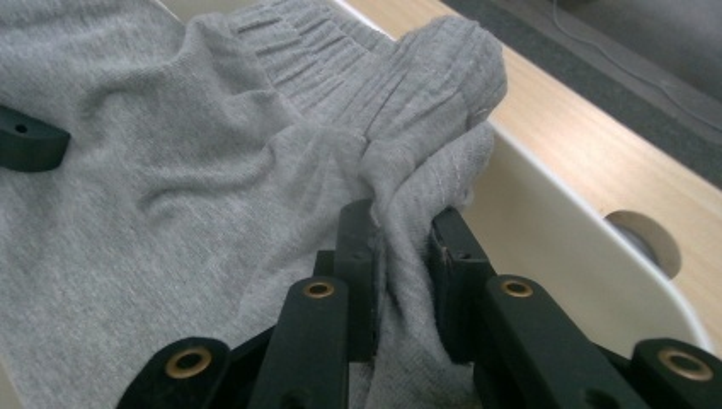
**Report the depth value at the bin wall near column 596, row 256. In cm, please. Reply in plain English.**
Estimated at 10.0 cm.

**Report the depth value at the spot at pixel column 675, row 186. In cm, please. Reply in plain English.**
Estimated at 26.3 cm.

**Report the depth value at the garment near column 406, row 247. In cm, please. Reply in plain English.**
Estimated at 8.6 cm.

**Report the depth value at the spot at pixel column 656, row 116. In cm, please. Reply in plain English.**
Estimated at 131.5 cm.

